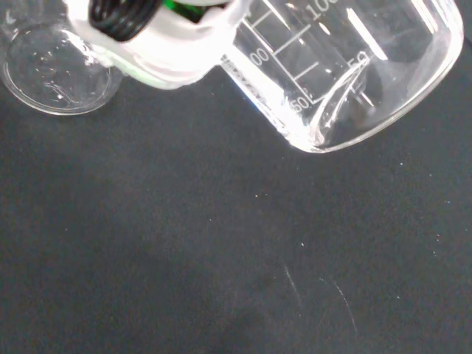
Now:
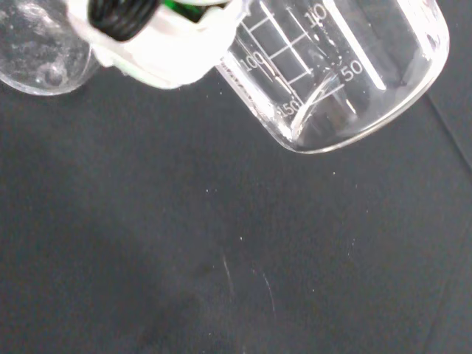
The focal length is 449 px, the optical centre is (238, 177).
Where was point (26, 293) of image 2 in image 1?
[69, 320]
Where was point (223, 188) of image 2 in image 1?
[274, 191]
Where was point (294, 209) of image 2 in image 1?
[360, 208]
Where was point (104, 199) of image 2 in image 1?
[144, 214]
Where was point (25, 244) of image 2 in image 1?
[64, 267]
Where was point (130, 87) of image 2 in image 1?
[160, 98]
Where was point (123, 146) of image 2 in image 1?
[159, 157]
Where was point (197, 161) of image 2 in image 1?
[241, 166]
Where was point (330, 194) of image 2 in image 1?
[401, 187]
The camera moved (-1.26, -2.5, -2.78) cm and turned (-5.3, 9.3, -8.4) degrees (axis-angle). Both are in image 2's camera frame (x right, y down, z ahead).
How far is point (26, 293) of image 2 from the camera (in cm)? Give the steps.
In image 1: (69, 320)
Lens distortion: small
With the camera's turn undone = (69, 320) rotated by (5.3, -9.3, 8.4) degrees = (-33, 252)
Shift in x = -33 − 26 = -59 px
Pixels from centre = -33 − 238 = -271 px
Depth = (focal length × move right − pixels from centre × move ahead) ÷ shift = (449 × (-1.26) − (-271) × (-2.78)) ÷ (-59) = (-565.74 − 753.38) ÷ (-59) = -1319.12 ÷ (-59) = 22.4 cm
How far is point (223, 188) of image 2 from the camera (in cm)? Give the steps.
In image 1: (274, 191)
Lens distortion: small
With the camera's turn undone = (274, 191) rotated by (5.3, -9.3, 8.4) degrees = (202, 149)
Shift in y = 149 − 188 = -39 px
Pixels from centre = 149 − 177 = -28 px
Depth = (focal length × move down − pixels from centre × move ahead) ÷ shift = (449 × (-2.5) − (-28) × (-2.78)) ÷ (-39) = (-1122.5 − 77.84) ÷ (-39) = -1200.34 ÷ (-39) = 30.8 cm
